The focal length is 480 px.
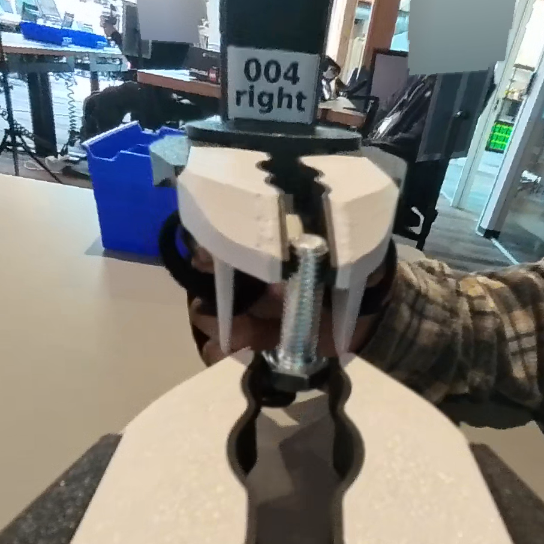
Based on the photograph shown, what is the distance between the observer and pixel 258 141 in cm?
20.3

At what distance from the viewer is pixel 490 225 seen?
4328 millimetres

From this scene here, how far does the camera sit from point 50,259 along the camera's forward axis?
513 millimetres

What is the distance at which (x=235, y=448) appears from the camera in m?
0.088

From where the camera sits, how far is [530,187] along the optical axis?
166.30 inches

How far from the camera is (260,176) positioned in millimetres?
147

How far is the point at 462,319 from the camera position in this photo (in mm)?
329

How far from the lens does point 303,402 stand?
0.337m

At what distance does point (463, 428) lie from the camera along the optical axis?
322 mm

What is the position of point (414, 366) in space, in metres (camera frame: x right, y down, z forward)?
(0.098, 0.066, 0.320)
